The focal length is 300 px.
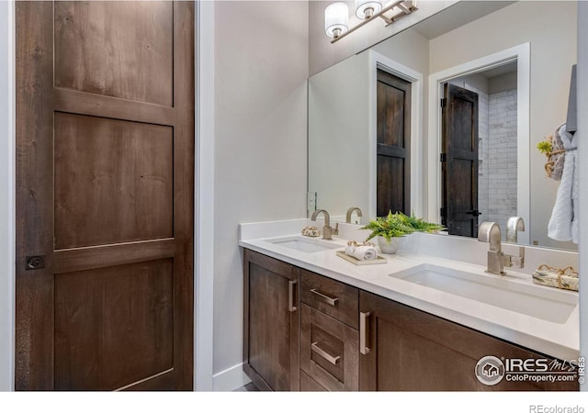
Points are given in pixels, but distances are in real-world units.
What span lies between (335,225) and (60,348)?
4.90ft

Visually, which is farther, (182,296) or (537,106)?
(182,296)

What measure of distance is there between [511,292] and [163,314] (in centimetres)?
152

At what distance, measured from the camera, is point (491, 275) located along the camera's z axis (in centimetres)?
108

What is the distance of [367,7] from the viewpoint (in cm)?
155

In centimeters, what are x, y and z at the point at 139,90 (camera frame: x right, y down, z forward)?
(-74, -55, 140)

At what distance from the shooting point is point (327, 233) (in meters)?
1.81

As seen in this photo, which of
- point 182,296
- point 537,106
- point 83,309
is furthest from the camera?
point 182,296

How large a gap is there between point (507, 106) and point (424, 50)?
49 centimetres

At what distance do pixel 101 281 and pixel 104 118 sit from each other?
2.41 ft

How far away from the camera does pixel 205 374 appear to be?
1.58 m

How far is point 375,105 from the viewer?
5.42 ft

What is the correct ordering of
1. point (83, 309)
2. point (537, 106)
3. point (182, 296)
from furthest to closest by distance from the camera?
point (182, 296), point (83, 309), point (537, 106)

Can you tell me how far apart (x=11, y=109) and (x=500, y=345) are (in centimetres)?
176

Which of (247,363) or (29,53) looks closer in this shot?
(29,53)

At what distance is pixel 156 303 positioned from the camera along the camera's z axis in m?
1.48

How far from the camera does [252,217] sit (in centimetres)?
176

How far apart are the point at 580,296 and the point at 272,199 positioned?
4.97 feet

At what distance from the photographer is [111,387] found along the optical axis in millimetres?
1373

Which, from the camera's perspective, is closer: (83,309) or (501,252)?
(501,252)

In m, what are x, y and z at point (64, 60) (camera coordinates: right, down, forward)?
(-0.95, -0.61, 1.23)

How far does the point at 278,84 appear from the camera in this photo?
1.87 m

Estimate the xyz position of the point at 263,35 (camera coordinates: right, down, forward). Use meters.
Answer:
(-0.19, -1.03, 1.78)
